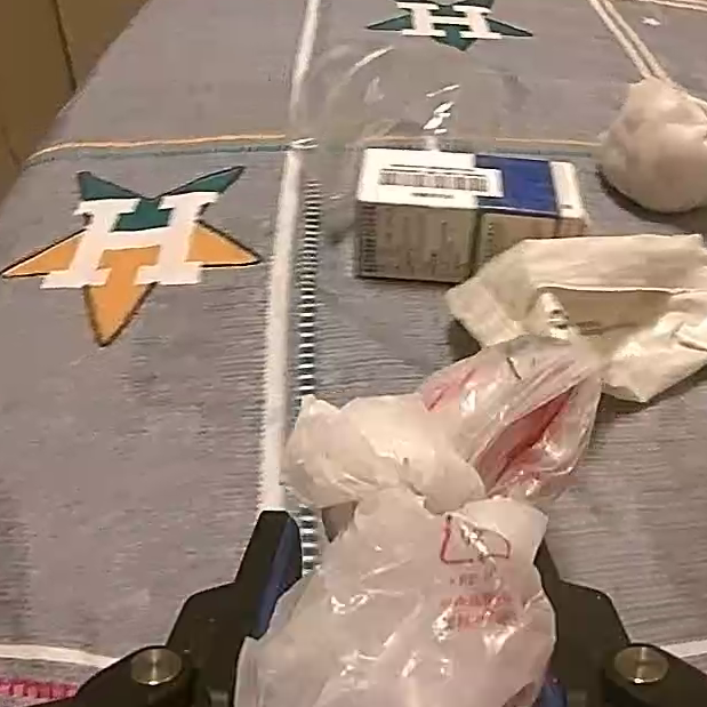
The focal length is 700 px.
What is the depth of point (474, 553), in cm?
9.2
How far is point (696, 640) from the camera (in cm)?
16.3
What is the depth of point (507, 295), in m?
0.196
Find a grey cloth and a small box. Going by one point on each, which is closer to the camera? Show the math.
Grey cloth: at (58, 484), depth ≈ 18.6 cm
Small box: at (439, 216), depth ≈ 23.0 cm
Depths: 18.6 < 23.0
Answer: grey cloth
